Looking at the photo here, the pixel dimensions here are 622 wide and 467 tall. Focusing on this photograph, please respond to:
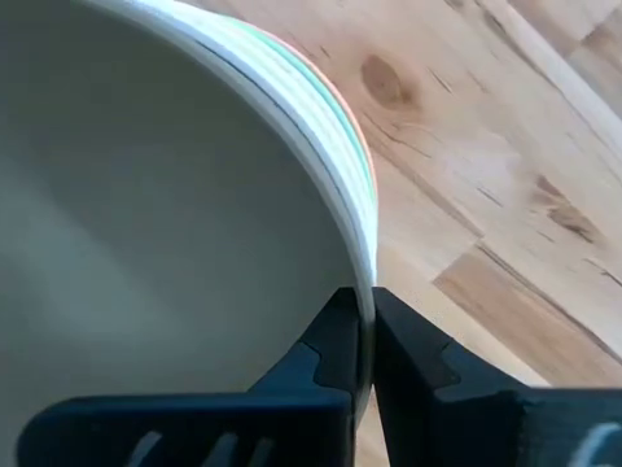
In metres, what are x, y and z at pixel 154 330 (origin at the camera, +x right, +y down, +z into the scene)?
(-0.054, 0.034, 0.149)

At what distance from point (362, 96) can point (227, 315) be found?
141 mm

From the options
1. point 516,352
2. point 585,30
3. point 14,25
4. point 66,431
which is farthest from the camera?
point 516,352

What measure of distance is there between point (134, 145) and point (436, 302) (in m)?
0.20

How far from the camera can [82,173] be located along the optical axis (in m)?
0.14

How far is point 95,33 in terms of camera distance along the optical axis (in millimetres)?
105

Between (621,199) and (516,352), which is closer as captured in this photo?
(621,199)

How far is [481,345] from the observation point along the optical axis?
0.27 metres

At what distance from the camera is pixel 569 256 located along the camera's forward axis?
0.24m

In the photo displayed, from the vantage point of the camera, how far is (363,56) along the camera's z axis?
0.22 metres

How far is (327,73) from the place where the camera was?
0.22 meters

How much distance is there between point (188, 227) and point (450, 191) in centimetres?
15.5

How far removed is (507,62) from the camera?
0.21 metres

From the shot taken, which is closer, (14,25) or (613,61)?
(14,25)

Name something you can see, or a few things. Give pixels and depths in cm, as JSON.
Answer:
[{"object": "olive-grey bowl", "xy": [99, 234], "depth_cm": 14.4}]

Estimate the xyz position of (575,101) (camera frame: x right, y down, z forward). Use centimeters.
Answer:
(13.4, -6.7, 20.7)

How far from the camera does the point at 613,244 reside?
0.756ft

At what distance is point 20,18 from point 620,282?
0.30 metres
